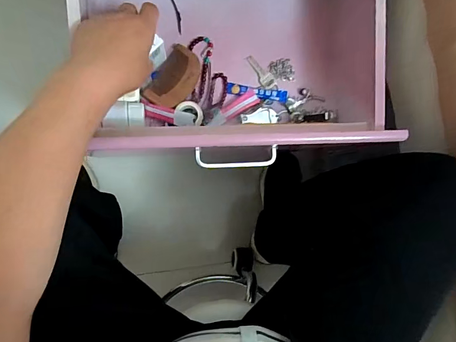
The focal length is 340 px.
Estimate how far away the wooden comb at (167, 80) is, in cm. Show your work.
Endpoints: (192, 51), (153, 104)
Actual span ~ 8.6 cm
Span in pixels = sqrt((192 - 153)**2 + (104 - 51)**2) = 66 px
Depth = focal length * actual span / span in pixels = 340 * 8.6 / 66 = 44.3 cm
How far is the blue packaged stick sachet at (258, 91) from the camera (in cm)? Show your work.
Endpoints: (226, 88), (288, 97)
Actual span ~ 8.6 cm
Span in pixels = sqrt((288 - 226)**2 + (97 - 88)**2) = 63 px
Depth = focal length * actual span / span in pixels = 340 * 8.6 / 63 = 46.4 cm
